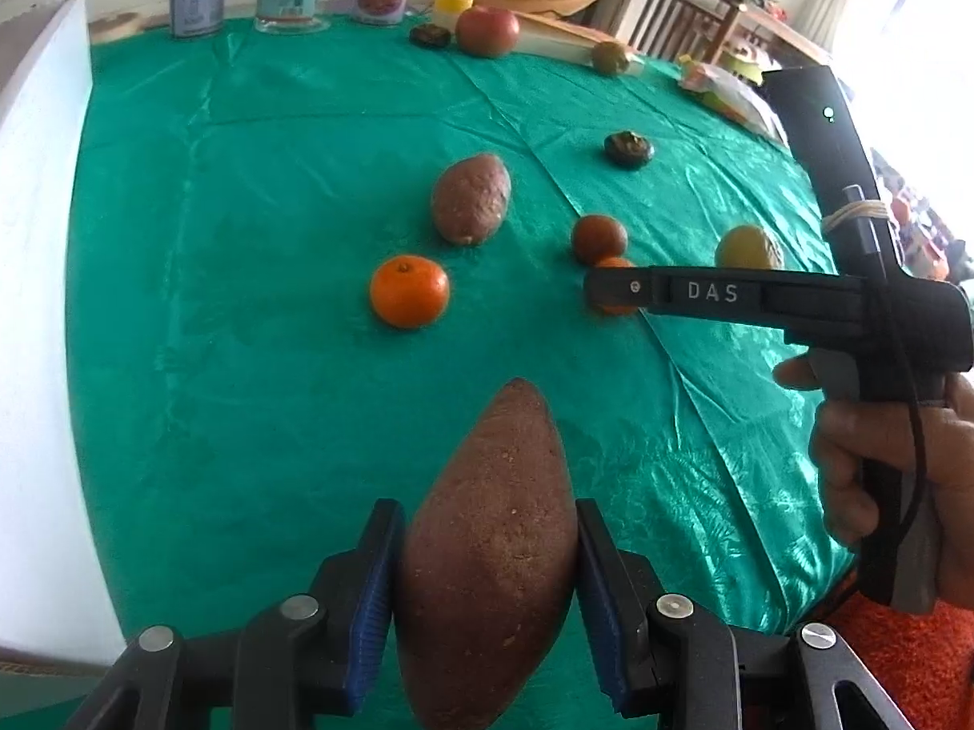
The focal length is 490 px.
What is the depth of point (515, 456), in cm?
10.7
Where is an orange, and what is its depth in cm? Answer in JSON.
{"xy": [406, 287], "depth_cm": 20.0}
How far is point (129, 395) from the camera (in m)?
0.162
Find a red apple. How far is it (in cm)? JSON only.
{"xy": [487, 30], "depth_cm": 41.5}
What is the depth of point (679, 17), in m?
1.673
